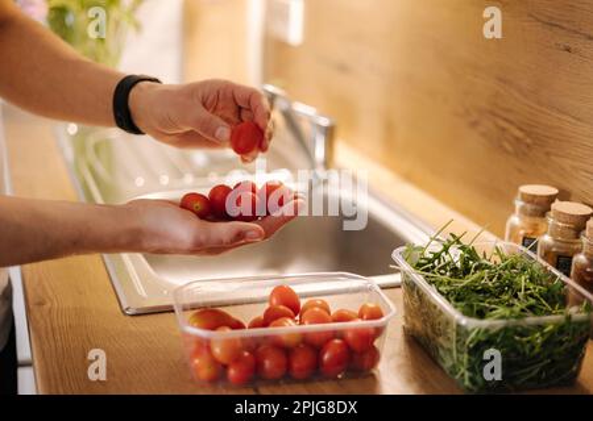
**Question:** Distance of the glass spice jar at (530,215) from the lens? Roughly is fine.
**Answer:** Approx. 118 cm.

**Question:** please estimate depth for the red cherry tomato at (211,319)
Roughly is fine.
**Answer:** Approx. 101 cm.

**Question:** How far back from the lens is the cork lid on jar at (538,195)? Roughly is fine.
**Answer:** Approx. 117 cm.

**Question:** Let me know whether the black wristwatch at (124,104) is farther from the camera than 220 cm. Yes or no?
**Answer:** No.

